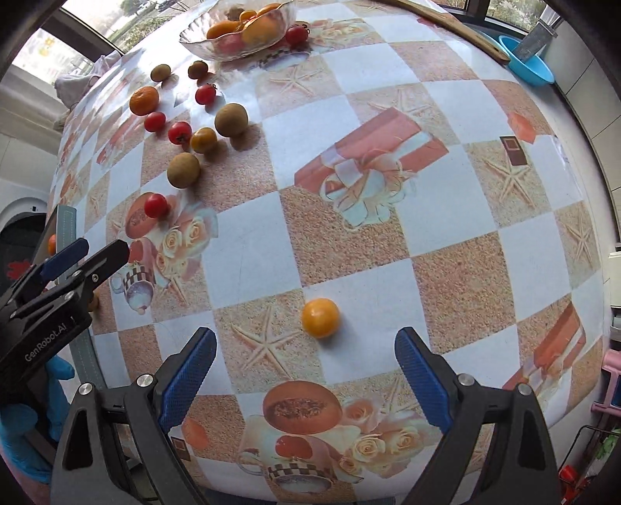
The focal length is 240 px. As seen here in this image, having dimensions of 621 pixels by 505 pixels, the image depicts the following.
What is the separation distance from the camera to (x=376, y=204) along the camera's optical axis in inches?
5.28

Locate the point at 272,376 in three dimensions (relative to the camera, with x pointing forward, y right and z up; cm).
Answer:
(14.1, -2.1, -7.1)

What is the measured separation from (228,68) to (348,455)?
1.138 ft

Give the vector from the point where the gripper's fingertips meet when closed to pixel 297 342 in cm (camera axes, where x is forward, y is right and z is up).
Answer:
(1.0, -0.6, -1.0)

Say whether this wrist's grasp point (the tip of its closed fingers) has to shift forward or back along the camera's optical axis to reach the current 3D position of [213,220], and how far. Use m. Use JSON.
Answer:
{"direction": "forward", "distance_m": 0.027}

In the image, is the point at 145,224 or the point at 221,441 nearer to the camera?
the point at 221,441

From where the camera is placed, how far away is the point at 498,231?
114 mm

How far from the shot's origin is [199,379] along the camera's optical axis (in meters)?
0.09

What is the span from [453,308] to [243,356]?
135mm

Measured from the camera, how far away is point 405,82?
0.13 m

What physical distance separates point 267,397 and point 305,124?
18.9cm

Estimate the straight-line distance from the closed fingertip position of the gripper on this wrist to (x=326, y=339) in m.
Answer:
0.01

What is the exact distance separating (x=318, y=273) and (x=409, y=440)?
12.7 cm

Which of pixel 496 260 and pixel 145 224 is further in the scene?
pixel 145 224

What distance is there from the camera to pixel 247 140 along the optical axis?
156 mm

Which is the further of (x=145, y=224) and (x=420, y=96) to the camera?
(x=145, y=224)

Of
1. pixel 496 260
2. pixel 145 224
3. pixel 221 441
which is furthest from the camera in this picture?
pixel 145 224

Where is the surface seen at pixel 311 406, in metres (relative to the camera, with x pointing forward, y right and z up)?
(0.133, 0.004, -0.090)

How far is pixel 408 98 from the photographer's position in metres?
0.13

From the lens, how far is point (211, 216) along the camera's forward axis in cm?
15.7

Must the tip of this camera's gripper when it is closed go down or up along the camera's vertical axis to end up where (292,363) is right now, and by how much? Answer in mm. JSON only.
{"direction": "down", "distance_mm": 24}

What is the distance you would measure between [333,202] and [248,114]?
105 millimetres

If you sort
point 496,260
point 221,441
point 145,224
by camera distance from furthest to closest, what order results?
1. point 145,224
2. point 221,441
3. point 496,260

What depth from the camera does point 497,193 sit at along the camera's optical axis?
0.12 m

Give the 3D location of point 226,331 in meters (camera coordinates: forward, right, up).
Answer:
(0.150, -0.053, -0.045)

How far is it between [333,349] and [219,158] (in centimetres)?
15.7

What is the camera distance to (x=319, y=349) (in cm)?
13.6
